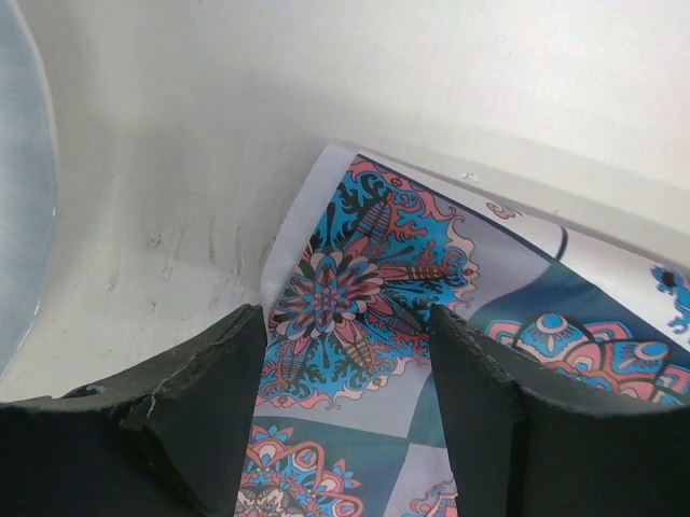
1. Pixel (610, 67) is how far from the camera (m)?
Roughly 0.156 m.
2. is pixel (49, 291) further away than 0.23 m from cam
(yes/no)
No.
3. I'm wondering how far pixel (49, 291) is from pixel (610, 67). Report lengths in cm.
Roughly 22.2 cm.
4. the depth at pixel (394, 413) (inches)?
Roughly 7.1 in.
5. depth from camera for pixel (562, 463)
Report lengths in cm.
Roughly 5.7 cm.
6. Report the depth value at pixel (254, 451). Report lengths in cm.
Roughly 17.6 cm.
